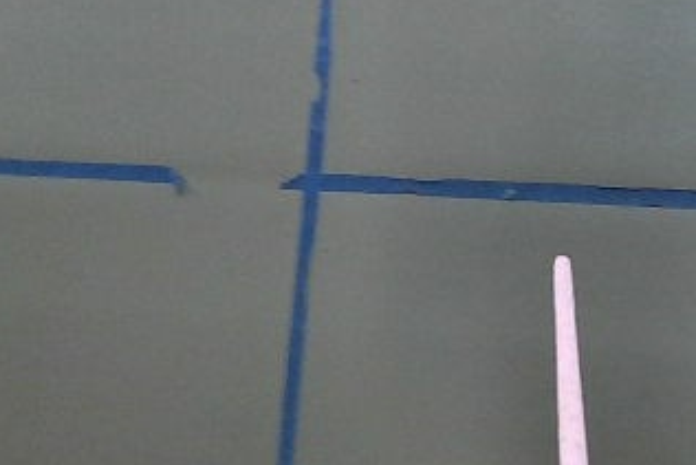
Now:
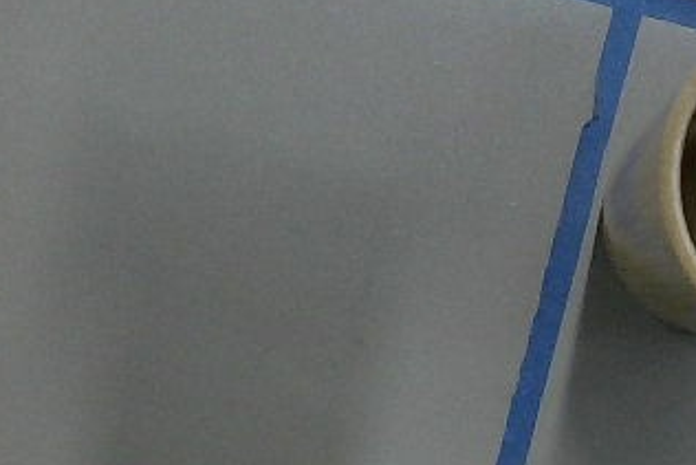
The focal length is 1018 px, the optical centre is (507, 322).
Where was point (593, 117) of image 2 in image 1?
out of view
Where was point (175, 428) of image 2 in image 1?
out of view
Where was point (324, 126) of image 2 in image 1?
out of view
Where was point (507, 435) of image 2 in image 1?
out of view
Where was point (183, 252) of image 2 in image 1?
out of view
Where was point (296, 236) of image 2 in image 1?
out of view
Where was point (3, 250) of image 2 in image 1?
out of view
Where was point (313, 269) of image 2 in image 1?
out of view
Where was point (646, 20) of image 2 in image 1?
out of view
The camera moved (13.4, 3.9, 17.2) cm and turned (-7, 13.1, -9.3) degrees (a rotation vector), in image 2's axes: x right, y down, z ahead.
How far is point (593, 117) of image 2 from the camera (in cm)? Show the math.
In image 1: out of view, so can't triangulate
Depth by eye: about 35.3 cm
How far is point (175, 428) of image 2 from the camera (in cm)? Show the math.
In image 1: out of view, so can't triangulate
Depth by eye: about 35.3 cm
